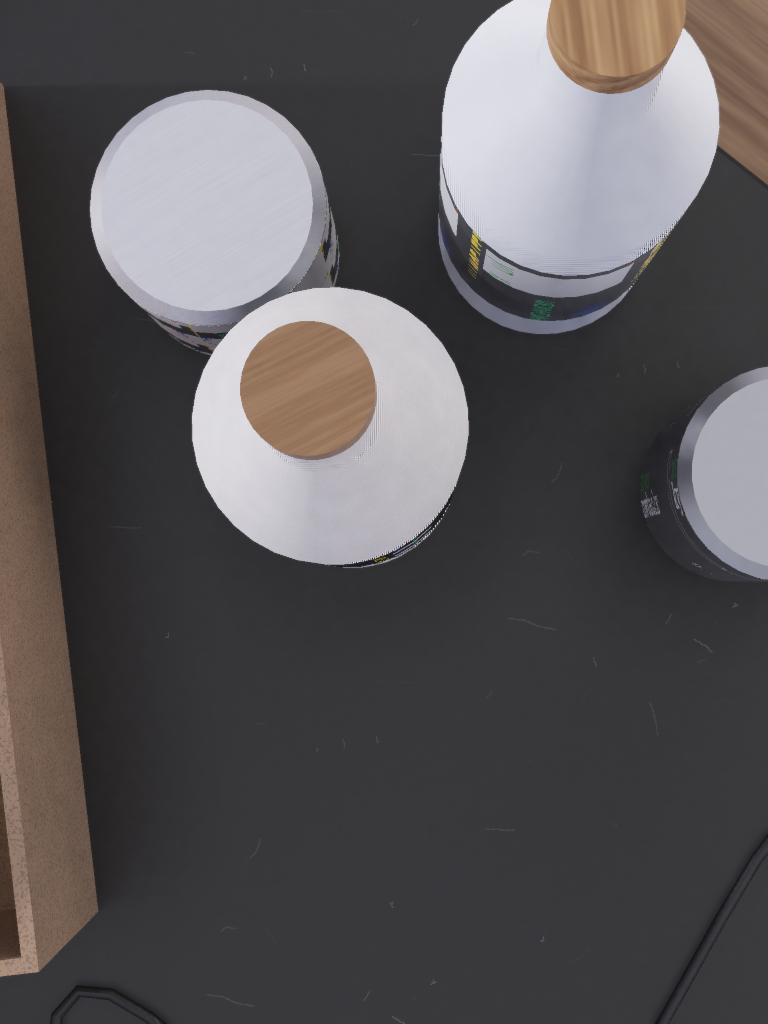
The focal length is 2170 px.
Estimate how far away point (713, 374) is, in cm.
77.9
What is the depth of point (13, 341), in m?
0.744
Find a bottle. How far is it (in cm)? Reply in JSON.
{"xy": [570, 155], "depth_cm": 55.2}
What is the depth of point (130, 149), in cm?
67.5
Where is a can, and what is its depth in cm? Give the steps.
Location: (211, 213)
Edges: (108, 270), (314, 156)
Span in pixels = √((314 − 108)² + (270 − 156)²) = 235 px
Actual span ≈ 7.3 cm
Depth = focal length × actual span ÷ span in pixels = 2170 × 7.3 ÷ 235 = 67.4 cm
